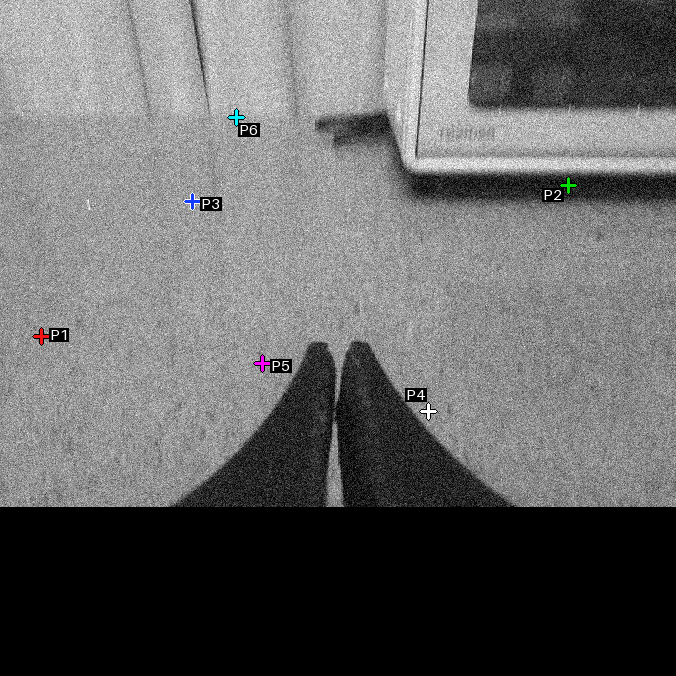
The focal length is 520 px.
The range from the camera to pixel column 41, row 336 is 256 millimeters.
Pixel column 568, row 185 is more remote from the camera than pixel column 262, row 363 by 196 millimeters.
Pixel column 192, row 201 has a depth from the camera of 412 millimeters.
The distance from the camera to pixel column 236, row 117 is 643 millimeters.
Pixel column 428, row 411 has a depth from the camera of 211 millimeters.
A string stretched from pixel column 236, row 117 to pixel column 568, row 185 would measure 393 millimeters.
